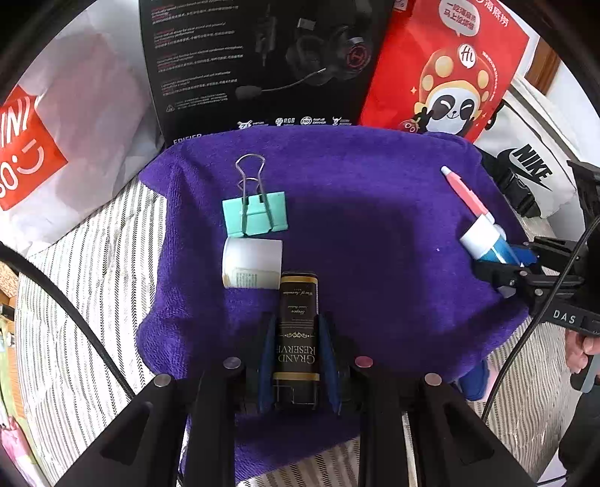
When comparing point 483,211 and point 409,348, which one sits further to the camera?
point 483,211

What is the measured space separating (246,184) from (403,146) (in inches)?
6.33

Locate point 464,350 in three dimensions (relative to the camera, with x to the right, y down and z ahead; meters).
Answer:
(0.125, 0.067, 0.129)

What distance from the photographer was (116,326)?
119 millimetres

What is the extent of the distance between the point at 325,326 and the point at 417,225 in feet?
0.430

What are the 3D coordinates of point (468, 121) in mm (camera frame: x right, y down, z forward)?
(246, -199, 214)

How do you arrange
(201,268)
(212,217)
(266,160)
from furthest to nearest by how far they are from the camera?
(266,160)
(212,217)
(201,268)

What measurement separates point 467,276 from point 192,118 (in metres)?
0.281

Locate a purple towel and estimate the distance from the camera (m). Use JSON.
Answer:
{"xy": [374, 244], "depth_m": 0.163}

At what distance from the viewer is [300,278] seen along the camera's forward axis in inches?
5.14

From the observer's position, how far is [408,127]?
212 millimetres

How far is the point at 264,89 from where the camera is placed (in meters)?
0.161

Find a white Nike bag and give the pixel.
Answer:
(532,169)

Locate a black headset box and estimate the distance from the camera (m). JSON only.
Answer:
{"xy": [262, 64], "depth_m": 0.137}

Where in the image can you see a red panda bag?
[442, 75]

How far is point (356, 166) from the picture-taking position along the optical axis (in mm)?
195

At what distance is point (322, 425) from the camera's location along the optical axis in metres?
0.100

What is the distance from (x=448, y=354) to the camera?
12.9cm

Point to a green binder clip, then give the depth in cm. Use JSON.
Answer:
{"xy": [255, 215], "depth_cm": 14.6}

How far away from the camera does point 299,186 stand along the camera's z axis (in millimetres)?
178

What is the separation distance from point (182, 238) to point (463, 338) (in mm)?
206

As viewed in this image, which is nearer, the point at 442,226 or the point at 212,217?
the point at 212,217

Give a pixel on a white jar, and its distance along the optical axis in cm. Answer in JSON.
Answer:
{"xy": [251, 262], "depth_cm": 11.8}
